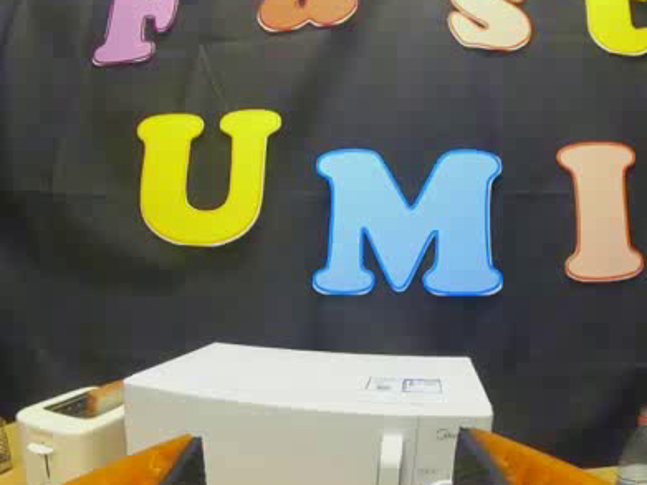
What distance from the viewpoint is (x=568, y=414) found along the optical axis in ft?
2.812

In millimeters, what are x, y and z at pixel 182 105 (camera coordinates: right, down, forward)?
(-298, -330, 1085)

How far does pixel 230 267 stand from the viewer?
1010 mm

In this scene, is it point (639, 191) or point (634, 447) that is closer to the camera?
point (634, 447)

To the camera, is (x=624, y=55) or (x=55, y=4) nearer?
(x=624, y=55)

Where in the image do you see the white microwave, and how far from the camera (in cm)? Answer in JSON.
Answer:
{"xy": [310, 451], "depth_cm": 50.7}

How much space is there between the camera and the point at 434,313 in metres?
0.932

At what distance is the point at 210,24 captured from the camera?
3.645 ft

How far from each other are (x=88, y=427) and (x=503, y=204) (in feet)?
2.579

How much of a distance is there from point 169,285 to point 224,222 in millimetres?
178

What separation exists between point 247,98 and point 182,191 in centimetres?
25.2

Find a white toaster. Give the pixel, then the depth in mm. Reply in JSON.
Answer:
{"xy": [71, 436], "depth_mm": 552}

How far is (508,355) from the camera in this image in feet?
2.944

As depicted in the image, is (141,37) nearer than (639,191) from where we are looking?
No

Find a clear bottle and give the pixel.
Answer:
[641, 454]

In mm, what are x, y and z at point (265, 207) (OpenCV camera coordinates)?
(-109, -75, 1014)

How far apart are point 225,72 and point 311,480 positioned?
921mm

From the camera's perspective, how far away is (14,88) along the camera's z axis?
1.125 m

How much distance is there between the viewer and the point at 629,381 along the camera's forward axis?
846 mm

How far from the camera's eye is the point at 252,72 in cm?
107.0
